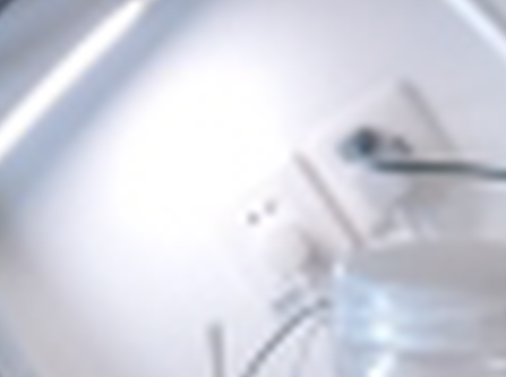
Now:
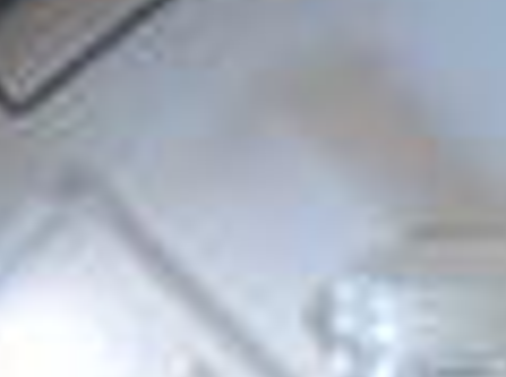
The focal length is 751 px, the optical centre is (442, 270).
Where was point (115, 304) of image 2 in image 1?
[319, 22]
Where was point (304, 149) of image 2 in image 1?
out of view
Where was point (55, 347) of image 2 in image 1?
[246, 74]
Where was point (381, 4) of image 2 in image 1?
out of view
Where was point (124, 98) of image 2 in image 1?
out of view
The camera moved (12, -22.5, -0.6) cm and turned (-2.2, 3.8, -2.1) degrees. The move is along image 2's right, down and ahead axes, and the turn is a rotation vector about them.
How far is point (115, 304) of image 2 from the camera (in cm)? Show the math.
In image 1: (319, 22)
Lens distortion: too large to triangulate
Estimated depth ≈ 50.4 cm
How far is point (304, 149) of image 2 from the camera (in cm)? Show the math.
In image 1: out of view, so can't triangulate
Estimated depth ≈ 48.6 cm
